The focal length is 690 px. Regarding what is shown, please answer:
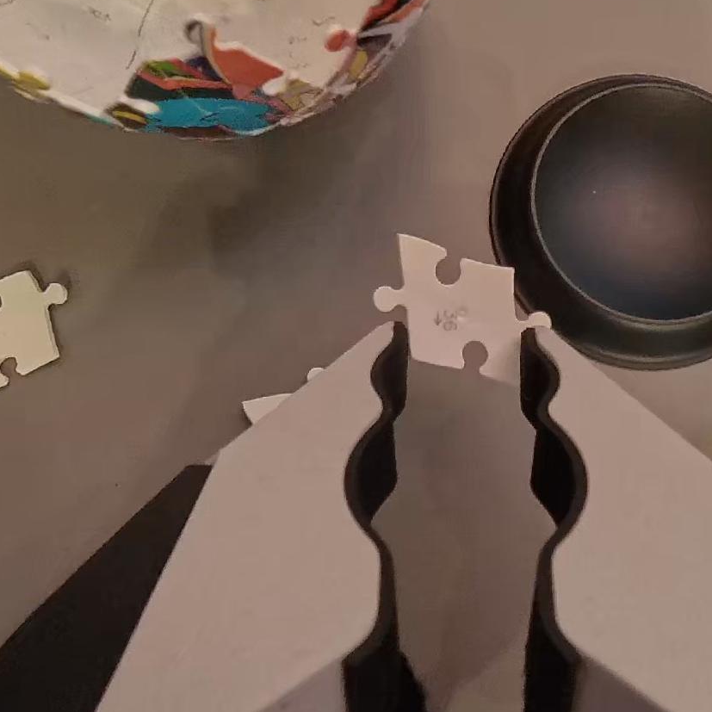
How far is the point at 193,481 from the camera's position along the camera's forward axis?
0.313ft

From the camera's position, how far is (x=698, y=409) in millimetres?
185

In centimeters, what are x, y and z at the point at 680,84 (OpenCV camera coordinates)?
(9.8, -7.9, 19.8)

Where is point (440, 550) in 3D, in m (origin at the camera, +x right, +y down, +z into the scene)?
(0.025, 0.054, 0.186)

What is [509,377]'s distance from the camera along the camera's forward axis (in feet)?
0.497

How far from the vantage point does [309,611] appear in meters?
0.074

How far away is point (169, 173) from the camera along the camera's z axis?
0.219 meters

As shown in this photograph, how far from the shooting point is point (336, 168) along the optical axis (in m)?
0.214

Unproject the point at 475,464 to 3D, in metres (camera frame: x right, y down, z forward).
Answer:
(0.035, 0.031, 0.190)

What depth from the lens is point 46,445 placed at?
205 millimetres

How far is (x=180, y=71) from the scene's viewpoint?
14.4 cm

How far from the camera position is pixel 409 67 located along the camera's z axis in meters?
0.219
